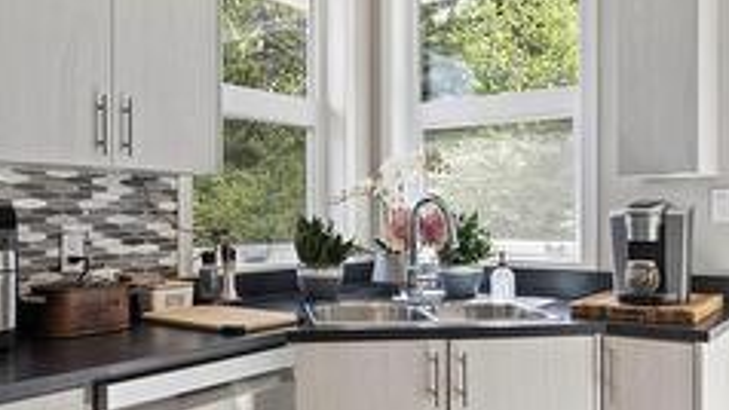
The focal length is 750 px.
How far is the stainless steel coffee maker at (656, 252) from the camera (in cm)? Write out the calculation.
Endpoints: (651, 199), (651, 304)
Actual size ≈ 32.1 cm
Size in pixels = 304 − 199 = 105 px
Depth = focal length × actual size ÷ size in pixels = 750 × 32.1 ÷ 105 = 229.3 cm
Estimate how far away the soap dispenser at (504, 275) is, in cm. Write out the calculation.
Endpoints: (502, 253), (503, 301)
Actual size ≈ 18.0 cm
Size in pixels = √((503 − 502)² + (301 − 253)²) = 48 px
Depth = focal length × actual size ÷ size in pixels = 750 × 18.0 ÷ 48 = 281.2 cm
